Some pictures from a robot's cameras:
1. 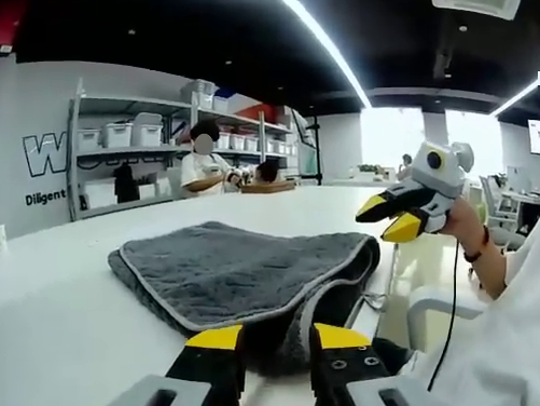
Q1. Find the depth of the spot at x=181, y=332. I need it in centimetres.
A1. 16.0

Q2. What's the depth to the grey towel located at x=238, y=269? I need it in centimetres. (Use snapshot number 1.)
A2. 22.5

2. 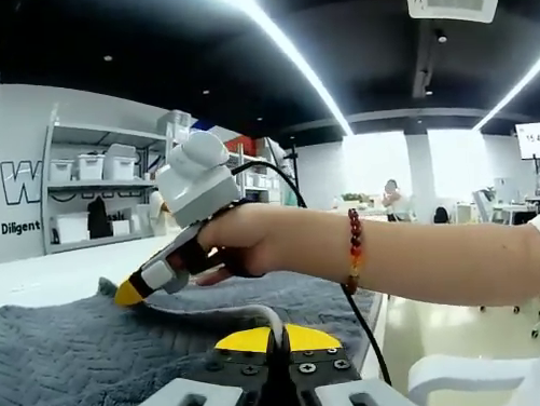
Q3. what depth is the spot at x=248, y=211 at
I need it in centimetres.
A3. 18.6

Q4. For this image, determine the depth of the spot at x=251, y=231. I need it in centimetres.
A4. 18.3

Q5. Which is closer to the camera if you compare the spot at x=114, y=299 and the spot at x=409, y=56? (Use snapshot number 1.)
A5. spot at x=114, y=299

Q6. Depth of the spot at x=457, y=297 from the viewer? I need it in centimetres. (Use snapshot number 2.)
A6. 12.9

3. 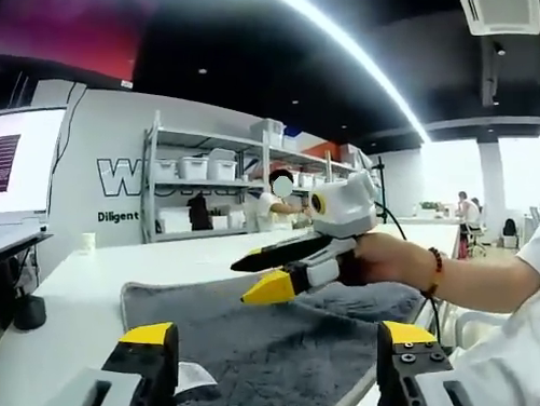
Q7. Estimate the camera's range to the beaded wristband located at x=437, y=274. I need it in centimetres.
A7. 23.1

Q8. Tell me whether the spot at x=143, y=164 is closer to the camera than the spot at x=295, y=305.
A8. no

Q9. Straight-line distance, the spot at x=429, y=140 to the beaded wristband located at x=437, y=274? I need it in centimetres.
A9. 574.3

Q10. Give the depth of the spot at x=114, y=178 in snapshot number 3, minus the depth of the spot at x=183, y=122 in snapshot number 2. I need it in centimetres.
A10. -54.2

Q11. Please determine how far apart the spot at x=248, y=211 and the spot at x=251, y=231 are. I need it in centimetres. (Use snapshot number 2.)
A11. 1.7

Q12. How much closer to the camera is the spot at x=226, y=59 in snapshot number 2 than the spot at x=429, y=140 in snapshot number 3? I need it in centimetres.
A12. 193.3

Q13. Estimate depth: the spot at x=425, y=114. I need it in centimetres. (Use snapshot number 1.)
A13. 447.6

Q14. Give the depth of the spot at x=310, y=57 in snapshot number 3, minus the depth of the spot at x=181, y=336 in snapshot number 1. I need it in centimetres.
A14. 224.8

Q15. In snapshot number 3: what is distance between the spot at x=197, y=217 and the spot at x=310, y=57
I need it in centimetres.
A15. 242.0

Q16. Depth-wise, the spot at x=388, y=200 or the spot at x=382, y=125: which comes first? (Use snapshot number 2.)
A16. spot at x=388, y=200

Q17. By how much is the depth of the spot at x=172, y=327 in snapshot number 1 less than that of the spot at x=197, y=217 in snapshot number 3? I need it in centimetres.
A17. 248.4

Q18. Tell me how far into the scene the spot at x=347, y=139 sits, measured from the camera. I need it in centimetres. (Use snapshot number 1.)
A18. 535.2

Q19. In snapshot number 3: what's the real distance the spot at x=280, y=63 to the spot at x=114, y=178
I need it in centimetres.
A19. 244.4

